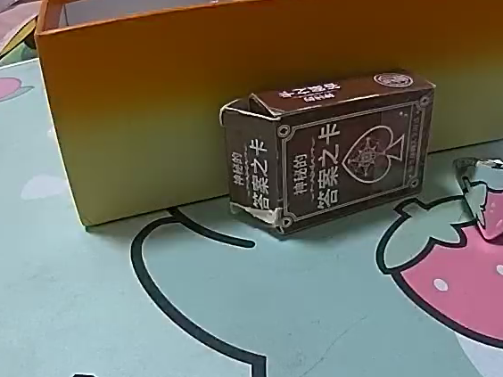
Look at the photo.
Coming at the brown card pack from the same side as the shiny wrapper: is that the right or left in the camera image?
right
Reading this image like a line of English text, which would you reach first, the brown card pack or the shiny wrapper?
the brown card pack
